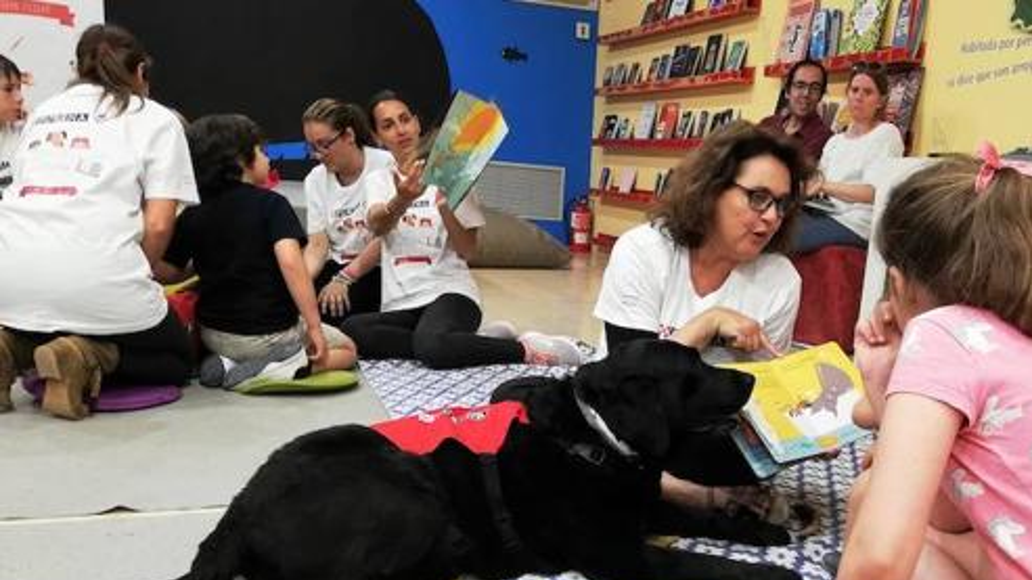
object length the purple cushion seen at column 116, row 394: 1.3 ft
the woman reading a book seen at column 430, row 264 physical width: 1.6 ft
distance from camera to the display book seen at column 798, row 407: 8.0 ft
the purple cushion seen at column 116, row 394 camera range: 10.7 ft
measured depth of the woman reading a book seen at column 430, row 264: 13.5 ft
